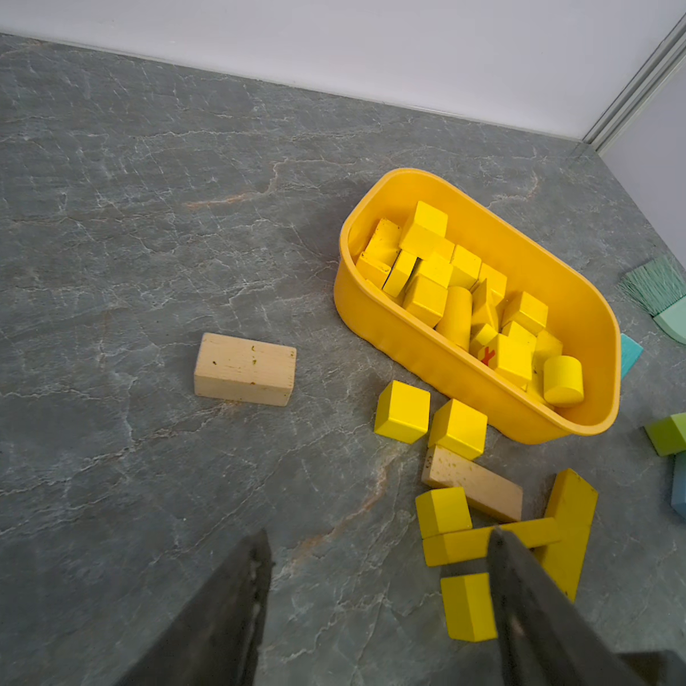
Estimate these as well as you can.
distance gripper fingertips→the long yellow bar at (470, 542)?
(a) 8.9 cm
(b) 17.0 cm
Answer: b
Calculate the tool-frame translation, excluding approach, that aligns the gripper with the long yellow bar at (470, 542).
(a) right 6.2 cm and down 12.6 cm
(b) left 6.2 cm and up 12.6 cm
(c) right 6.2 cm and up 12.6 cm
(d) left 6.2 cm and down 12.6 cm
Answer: a
